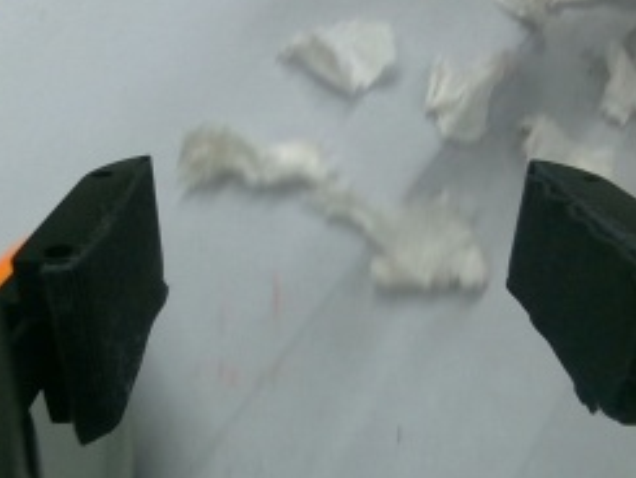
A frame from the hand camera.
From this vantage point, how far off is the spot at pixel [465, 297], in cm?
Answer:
Along the camera's viewing axis, the spot at pixel [465, 297] is 22.4 centimeters out.
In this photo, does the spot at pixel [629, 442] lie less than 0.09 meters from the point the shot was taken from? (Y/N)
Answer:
N
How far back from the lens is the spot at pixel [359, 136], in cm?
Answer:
Looking through the camera, the spot at pixel [359, 136] is about 26.8 centimeters away.
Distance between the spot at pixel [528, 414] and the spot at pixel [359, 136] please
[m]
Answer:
The Euclidean distance from the spot at pixel [528, 414] to the spot at pixel [359, 136] measures 0.141 meters.
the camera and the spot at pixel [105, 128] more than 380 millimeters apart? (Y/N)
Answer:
N
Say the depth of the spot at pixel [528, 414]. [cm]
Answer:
The distance between the lens and the spot at pixel [528, 414] is 20.0 centimeters.
